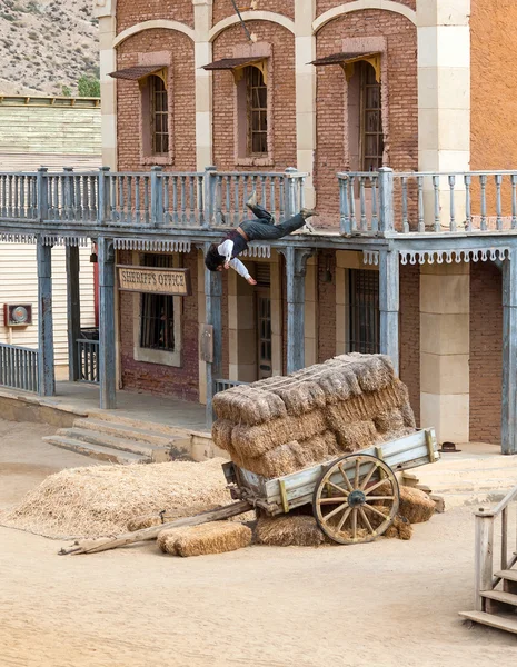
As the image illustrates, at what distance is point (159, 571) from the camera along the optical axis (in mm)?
17734

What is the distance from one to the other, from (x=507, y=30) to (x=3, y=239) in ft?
35.9

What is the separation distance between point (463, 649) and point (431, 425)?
925 cm

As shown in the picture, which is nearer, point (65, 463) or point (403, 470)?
point (403, 470)

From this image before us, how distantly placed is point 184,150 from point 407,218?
280 inches

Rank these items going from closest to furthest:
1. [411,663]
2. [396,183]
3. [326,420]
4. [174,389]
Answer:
[411,663], [326,420], [396,183], [174,389]

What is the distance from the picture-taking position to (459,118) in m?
22.9

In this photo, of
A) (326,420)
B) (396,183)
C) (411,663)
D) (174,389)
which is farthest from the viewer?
(174,389)

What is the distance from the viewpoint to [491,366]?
77.5ft

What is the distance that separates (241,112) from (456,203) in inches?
214

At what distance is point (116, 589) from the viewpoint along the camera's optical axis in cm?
1662

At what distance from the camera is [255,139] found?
26.8 meters

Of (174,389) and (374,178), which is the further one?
(174,389)

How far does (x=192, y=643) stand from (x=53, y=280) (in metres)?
23.4

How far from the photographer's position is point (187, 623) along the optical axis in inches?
595

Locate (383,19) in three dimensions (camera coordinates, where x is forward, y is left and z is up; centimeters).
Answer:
(2359, -180, 454)

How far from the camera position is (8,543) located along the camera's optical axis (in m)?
19.7

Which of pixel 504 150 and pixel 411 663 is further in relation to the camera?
pixel 504 150

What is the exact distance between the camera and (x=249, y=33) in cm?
2628

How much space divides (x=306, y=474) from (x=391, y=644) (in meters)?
4.37

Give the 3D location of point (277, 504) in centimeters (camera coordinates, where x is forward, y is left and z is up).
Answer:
(1873, -22, -196)

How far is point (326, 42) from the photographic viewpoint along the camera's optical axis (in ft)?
81.3

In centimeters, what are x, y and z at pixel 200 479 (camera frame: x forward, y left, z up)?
(2173, 77, -195)
